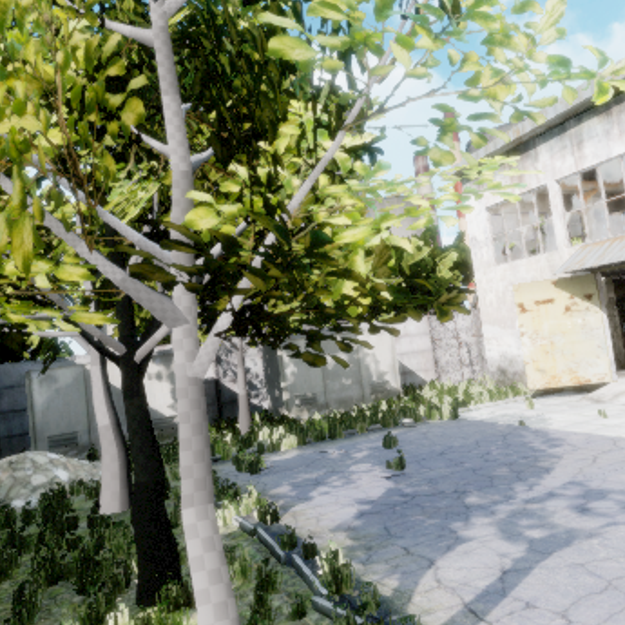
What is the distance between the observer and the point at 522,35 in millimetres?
2868

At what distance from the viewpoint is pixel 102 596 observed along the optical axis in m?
7.20

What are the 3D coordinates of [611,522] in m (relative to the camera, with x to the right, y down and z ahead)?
(4.27, 2.99, 8.28)

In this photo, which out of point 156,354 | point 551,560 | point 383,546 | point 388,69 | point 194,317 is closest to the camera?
point 388,69

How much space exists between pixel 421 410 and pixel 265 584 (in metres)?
13.8

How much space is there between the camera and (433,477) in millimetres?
12054

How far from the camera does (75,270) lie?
3.13 metres

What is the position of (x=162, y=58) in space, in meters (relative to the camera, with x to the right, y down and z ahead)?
(-1.01, -1.72, 3.89)

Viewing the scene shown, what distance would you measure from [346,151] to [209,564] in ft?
10.8

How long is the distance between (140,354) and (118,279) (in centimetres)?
478

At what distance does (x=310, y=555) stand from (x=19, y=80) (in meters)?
7.52

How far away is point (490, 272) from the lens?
2550 cm

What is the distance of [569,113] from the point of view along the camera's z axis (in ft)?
67.0

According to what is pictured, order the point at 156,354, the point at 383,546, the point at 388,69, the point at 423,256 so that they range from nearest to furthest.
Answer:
the point at 388,69 → the point at 383,546 → the point at 156,354 → the point at 423,256

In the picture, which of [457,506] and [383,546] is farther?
[457,506]

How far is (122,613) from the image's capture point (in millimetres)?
7426

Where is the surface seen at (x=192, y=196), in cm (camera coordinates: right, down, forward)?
(-75, -73, 364)

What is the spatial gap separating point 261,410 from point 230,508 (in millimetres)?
16128

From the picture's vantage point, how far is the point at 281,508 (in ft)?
36.9

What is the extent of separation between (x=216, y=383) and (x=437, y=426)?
1133cm

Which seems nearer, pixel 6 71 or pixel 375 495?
pixel 6 71

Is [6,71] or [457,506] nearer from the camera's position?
[6,71]

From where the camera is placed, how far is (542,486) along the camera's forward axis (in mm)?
10446
